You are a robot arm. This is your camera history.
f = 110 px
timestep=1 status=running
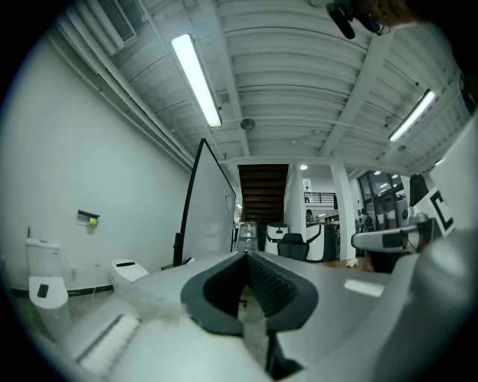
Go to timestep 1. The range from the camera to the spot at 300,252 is 4.8 ft.
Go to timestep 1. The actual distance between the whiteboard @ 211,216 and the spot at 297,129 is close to 6.6 ft.
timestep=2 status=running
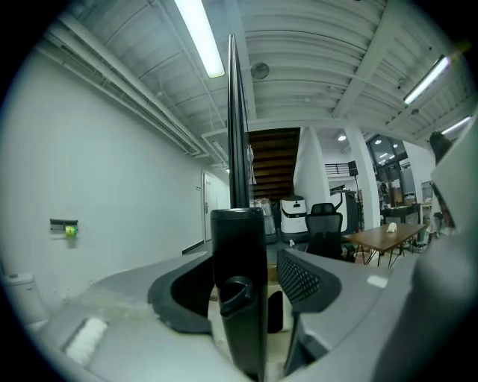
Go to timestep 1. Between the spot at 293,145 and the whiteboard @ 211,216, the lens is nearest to the whiteboard @ 211,216.
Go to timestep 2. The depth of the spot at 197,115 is 5.7 ft.
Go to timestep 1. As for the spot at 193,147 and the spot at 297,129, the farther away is the spot at 193,147.
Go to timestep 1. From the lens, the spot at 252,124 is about 4.5 ft away.
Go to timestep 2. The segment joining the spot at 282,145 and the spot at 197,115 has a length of 6.1 ft.
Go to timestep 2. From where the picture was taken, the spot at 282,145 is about 7.6 ft away.
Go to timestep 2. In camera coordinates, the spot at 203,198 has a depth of 9.5 ft.
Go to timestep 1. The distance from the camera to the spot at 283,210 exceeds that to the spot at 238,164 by 3.4 ft.
